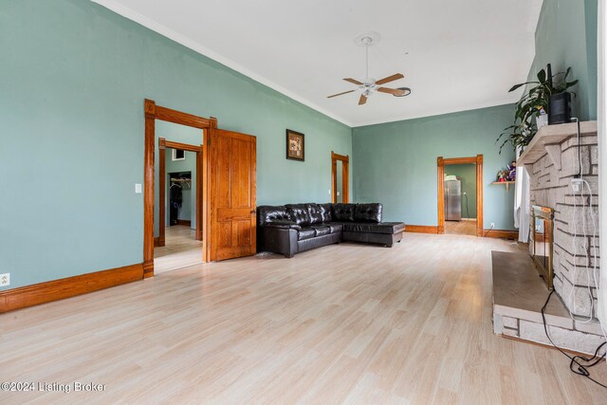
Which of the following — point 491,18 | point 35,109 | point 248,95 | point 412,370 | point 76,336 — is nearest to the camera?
point 412,370

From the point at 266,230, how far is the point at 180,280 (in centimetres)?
185

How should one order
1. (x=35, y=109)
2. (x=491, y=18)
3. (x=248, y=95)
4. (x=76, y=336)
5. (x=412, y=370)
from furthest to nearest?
(x=248, y=95)
(x=491, y=18)
(x=35, y=109)
(x=76, y=336)
(x=412, y=370)

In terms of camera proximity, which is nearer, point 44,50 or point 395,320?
point 395,320

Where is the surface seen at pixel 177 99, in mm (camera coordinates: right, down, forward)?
(-1828, -1504, 4047)

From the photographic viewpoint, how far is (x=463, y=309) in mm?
2576

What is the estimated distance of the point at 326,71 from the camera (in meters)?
5.25

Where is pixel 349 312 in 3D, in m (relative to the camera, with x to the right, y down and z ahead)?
(0.42, 1.00, 2.53)

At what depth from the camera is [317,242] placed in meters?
5.46

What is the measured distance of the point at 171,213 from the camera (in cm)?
998

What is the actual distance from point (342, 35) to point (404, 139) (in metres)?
4.94

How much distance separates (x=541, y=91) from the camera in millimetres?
2625

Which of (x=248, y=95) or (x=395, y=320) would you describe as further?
(x=248, y=95)

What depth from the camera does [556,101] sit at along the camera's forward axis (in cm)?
201

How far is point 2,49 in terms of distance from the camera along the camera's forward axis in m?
2.59

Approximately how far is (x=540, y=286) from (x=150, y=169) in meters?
4.46

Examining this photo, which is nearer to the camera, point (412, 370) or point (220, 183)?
point (412, 370)

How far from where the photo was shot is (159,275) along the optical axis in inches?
148

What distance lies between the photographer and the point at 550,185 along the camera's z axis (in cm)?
249

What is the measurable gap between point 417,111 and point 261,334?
24.5 ft

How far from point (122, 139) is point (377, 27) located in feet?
12.1

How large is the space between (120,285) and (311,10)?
4.11 metres

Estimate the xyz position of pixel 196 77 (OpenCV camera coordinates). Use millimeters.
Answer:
(-1656, -1943, 4316)
